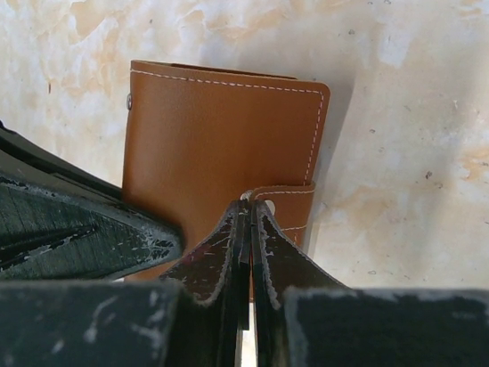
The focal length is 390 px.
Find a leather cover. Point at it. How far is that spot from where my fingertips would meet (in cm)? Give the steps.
Where the fingertips would meet: pixel (249, 209), depth ≈ 14.9 cm
Leather cover: pixel (224, 126), depth ≈ 14.7 cm
Forward = object depth - fingertip depth = 14.7 - 14.9 = -0.2 cm
Right of the fingertips ≈ -0.9 cm
Down from the fingertips ≈ -3.2 cm
Total distance = √(forward² + right² + down²) = √((-0.2)² + (-0.9)² + (-3.2)²) = 3.3 cm
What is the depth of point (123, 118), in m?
0.253
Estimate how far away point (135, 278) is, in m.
0.167
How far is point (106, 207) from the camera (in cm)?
14.7
